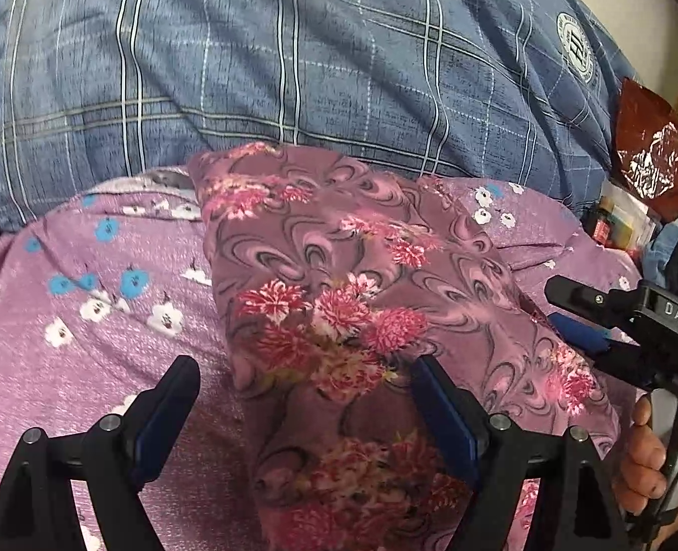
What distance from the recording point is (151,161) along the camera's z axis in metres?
0.215

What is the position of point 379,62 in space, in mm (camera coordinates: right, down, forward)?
(42, -191, 230)

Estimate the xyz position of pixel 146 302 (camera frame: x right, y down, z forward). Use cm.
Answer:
(-11.1, 1.6, 15.4)

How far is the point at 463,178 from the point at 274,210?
0.228 meters

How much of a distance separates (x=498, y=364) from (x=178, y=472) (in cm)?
15.6

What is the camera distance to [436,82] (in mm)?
257

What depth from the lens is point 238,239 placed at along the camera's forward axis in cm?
14.7

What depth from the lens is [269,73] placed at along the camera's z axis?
212 millimetres

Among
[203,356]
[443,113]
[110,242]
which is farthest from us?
[443,113]

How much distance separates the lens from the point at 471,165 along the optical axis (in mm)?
304

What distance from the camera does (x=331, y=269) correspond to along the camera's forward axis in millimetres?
149

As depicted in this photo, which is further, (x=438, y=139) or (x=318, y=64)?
(x=438, y=139)

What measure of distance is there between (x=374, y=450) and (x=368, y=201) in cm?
16.3

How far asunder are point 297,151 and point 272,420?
0.605 feet

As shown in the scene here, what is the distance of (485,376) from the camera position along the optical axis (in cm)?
12.6

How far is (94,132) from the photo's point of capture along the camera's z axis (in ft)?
0.589

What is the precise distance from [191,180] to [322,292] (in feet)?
0.517

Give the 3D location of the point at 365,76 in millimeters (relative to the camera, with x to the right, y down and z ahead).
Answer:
(29, -178, 236)

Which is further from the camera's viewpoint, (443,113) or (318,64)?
(443,113)

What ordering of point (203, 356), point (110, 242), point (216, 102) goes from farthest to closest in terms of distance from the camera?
point (216, 102)
point (110, 242)
point (203, 356)

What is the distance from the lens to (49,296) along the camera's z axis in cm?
12.8

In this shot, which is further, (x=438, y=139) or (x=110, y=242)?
(x=438, y=139)

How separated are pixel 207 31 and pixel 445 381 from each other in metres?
0.286
